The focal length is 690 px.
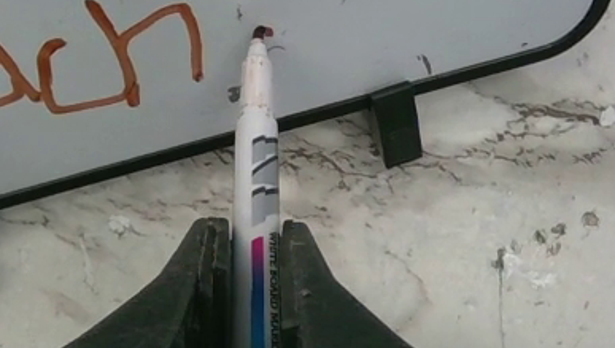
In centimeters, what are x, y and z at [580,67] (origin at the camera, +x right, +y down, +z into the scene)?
(9.8, -3.8, 25.0)

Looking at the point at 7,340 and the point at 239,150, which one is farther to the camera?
the point at 7,340

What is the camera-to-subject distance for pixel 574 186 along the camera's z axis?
0.800 feet

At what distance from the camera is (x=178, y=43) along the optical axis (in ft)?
0.606

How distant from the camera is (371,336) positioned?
0.281 ft

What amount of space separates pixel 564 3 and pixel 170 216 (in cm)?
14.3

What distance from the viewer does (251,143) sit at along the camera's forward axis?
0.155m

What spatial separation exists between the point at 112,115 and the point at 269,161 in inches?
2.61

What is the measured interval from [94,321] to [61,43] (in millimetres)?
102

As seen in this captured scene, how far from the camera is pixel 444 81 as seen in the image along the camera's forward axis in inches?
8.37

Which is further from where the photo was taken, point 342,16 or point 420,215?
point 420,215

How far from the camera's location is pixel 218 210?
0.785ft

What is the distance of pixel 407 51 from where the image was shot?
20.1 centimetres

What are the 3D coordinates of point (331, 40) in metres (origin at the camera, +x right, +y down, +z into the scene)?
(0.007, -0.038, 0.194)

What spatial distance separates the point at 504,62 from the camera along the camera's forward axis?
21.2 cm

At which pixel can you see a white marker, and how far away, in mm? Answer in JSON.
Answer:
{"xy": [258, 146], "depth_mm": 155}
